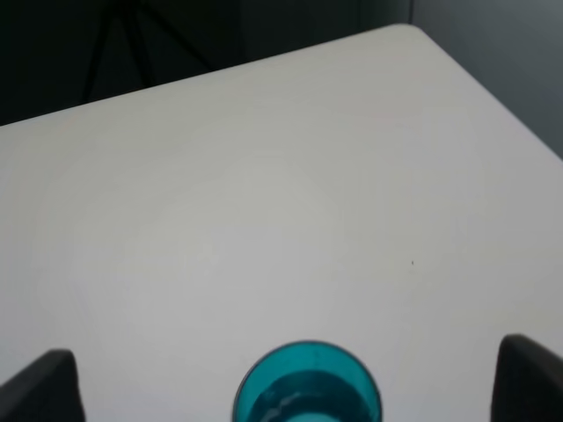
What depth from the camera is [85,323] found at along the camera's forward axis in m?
0.397

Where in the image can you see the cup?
(308, 387)

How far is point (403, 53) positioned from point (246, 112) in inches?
6.97

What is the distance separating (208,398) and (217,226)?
5.64 inches

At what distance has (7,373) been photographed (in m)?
0.380

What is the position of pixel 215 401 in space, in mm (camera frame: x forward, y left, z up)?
(346, 44, -121)

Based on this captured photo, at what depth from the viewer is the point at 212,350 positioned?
36.9 centimetres

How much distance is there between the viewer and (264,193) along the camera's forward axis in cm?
45.7

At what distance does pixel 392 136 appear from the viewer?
1.586ft

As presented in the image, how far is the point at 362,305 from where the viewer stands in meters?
0.377

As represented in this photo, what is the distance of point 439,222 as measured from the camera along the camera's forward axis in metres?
0.414

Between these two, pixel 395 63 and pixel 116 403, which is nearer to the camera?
pixel 116 403

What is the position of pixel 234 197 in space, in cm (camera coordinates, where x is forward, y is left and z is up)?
(45.9, 4.2, 1.3)

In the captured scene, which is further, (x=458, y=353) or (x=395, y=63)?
(x=395, y=63)

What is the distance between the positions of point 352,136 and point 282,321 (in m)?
0.196

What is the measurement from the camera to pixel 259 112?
529 millimetres
